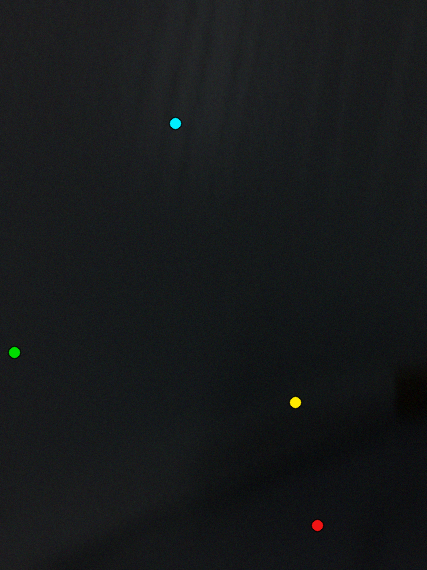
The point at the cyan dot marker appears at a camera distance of ten centimetres.
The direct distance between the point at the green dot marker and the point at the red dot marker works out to seven centimetres.
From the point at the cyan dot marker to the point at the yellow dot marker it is six centimetres.
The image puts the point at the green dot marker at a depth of eleven centimetres.
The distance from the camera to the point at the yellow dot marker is ten centimetres.
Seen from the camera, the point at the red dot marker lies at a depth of ten centimetres.
